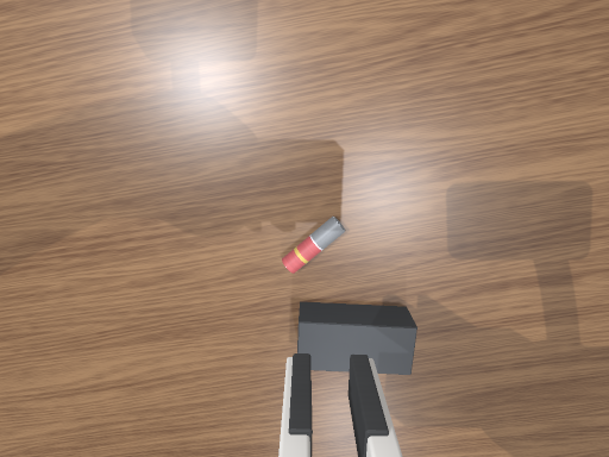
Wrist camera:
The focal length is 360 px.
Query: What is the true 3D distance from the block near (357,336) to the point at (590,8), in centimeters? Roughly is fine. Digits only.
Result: 26
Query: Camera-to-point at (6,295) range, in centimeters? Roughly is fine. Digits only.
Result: 29
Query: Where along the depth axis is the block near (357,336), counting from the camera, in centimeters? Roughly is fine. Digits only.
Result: 25
